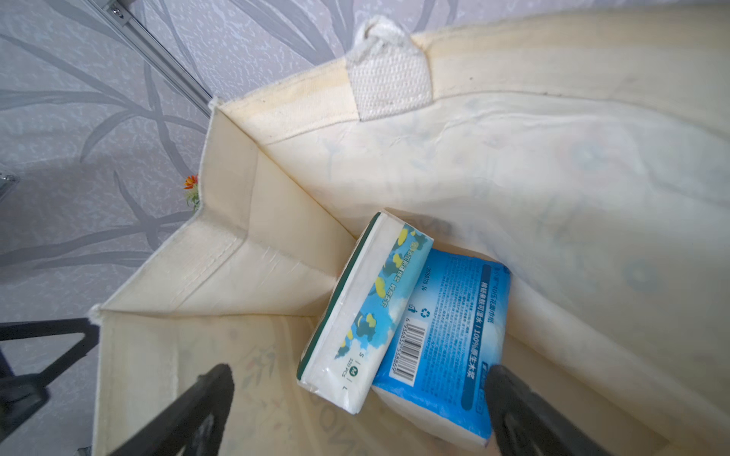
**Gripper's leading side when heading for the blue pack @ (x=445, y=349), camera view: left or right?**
right

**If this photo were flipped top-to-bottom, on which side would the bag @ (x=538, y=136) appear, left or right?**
right

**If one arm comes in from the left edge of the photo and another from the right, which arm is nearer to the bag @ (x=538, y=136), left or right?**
right

